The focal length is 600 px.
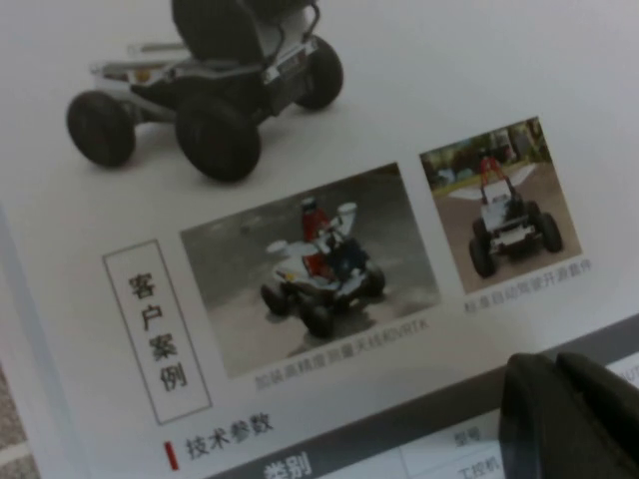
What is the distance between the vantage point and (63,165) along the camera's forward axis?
134 millimetres

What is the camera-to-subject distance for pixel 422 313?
0.458 feet

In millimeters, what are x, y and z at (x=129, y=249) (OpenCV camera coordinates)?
(-41, 1, 134)

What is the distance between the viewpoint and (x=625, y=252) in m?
0.15

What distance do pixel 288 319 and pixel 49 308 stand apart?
0.166ft

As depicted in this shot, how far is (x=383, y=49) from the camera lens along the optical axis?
0.487 ft

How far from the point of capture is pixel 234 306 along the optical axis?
135 millimetres

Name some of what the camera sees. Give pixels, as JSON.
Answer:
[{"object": "dark table header", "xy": [439, 407]}]

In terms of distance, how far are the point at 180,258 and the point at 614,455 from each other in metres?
0.09

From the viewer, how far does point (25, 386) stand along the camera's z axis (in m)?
0.12

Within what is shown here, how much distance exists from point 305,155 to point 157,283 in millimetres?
45

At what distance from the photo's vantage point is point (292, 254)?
0.14 m

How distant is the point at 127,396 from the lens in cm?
12.8

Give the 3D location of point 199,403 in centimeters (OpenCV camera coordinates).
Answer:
(-2.5, 3.4, 13.0)

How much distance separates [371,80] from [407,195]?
1.16 inches
